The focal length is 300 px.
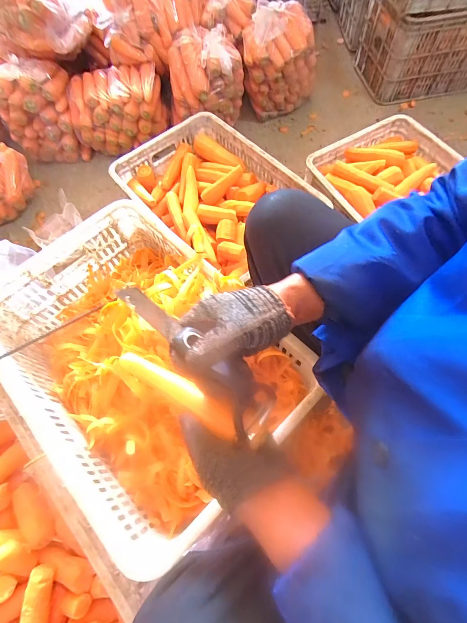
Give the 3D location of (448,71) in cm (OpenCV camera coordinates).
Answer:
(86.0, -96.0, 121.3)

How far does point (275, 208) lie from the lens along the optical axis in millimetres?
451

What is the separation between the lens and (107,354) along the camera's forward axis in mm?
659

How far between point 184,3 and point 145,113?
459mm

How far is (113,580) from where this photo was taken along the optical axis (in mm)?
449

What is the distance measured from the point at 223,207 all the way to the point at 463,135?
3.543 feet

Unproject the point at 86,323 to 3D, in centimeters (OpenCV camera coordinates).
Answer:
(-35.2, 2.8, 72.5)

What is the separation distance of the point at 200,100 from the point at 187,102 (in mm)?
53

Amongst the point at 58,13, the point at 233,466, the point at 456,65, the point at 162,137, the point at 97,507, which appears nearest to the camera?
the point at 233,466

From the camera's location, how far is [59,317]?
0.795m

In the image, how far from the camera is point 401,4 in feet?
3.406

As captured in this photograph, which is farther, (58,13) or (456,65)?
(456,65)

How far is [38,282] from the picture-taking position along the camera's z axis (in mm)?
687

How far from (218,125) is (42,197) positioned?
2.547ft

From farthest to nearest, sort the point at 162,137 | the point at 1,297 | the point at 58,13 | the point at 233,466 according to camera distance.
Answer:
the point at 58,13 → the point at 162,137 → the point at 1,297 → the point at 233,466

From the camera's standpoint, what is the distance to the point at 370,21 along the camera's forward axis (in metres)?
1.235

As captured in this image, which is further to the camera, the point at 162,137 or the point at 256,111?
the point at 256,111

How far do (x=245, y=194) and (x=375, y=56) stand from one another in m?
1.108

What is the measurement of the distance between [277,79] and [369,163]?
0.639 m

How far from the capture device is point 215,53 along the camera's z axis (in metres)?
1.033

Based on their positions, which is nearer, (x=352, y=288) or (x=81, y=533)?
(x=352, y=288)

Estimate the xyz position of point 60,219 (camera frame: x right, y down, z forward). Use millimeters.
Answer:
(-628, -333, 1101)

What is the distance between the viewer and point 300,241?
454 millimetres
